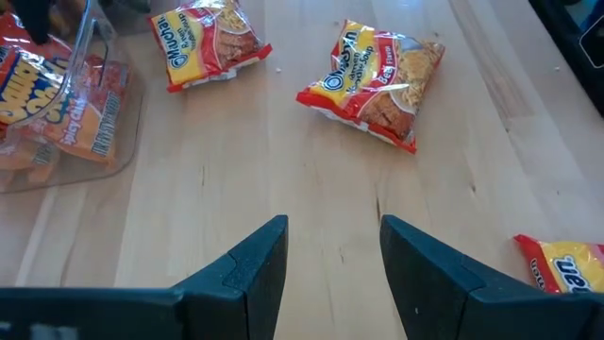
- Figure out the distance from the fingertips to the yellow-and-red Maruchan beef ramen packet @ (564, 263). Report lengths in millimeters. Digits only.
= 216
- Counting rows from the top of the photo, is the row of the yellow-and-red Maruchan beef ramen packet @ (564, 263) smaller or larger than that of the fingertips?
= larger
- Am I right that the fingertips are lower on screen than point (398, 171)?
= yes
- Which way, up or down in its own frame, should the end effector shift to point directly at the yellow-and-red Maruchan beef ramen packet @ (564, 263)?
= down
